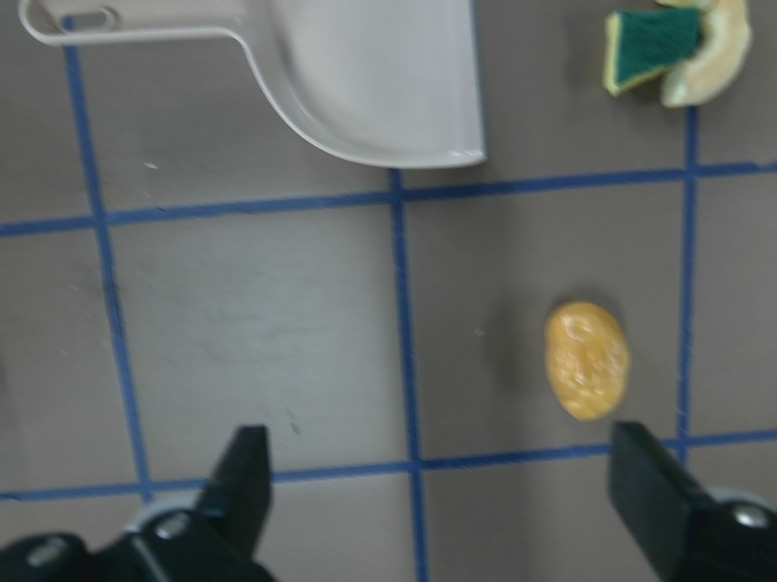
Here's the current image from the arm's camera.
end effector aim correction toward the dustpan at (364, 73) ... Left by 0.044 metres, then up by 0.144 metres
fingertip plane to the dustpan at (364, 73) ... 0.311 metres
